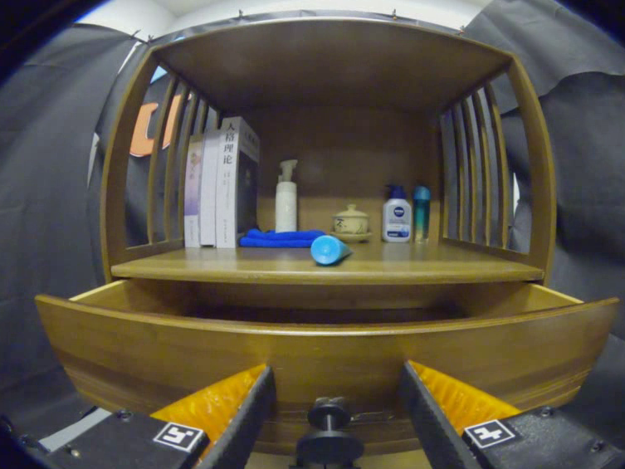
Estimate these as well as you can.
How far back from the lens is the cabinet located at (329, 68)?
Around 39.7 cm.
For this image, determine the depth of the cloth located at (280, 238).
45.4 cm from the camera.
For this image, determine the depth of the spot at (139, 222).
About 87.9 cm from the camera.
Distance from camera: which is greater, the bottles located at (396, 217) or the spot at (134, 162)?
The more distant is the spot at (134, 162).
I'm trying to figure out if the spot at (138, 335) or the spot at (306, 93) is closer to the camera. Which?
The spot at (138, 335) is closest.
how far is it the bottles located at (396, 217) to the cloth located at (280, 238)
Around 25.5 cm.
